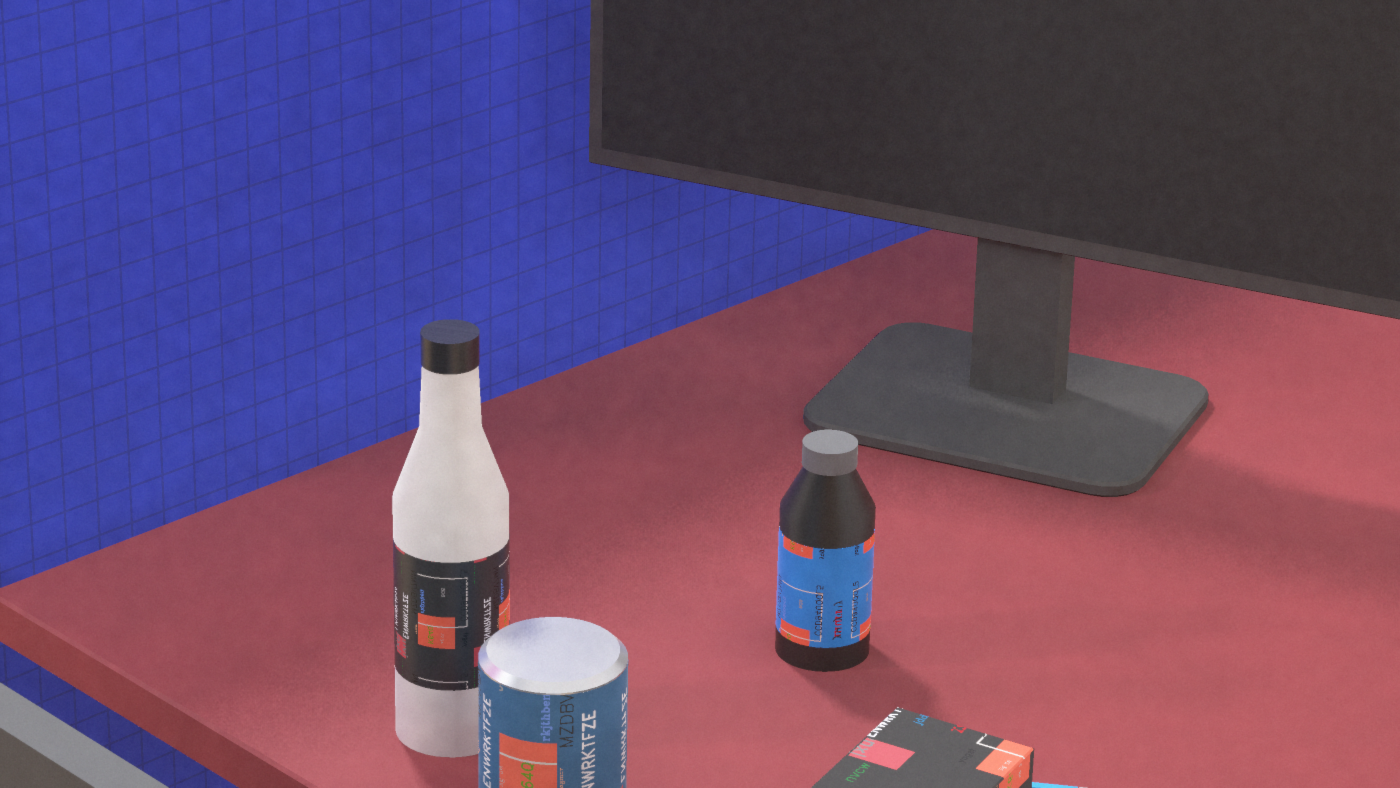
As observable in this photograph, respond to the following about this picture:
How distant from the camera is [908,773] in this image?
1.94m

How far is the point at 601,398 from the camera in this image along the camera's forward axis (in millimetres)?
2478

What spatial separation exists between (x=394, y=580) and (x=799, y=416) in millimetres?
464

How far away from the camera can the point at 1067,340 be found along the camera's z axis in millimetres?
2464

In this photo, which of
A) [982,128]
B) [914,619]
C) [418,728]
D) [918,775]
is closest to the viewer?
[918,775]

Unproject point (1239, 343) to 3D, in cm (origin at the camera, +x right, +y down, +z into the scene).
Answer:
(34.9, -3.3, 257.3)

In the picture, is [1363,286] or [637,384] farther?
[637,384]

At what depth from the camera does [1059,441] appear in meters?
2.41

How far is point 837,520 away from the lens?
213.4 centimetres

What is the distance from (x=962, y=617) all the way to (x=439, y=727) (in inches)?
12.88

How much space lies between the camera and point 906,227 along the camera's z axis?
9.440 feet

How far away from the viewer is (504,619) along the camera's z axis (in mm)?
2068

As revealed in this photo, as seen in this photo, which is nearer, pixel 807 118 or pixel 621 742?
pixel 621 742

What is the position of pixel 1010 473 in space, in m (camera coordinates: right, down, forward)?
(0.186, 0.048, 2.387)

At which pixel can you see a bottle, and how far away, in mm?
(447, 550), 2029 mm

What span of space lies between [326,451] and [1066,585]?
0.52 m

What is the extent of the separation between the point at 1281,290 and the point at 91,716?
77.3 cm

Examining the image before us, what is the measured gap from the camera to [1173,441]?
7.947ft
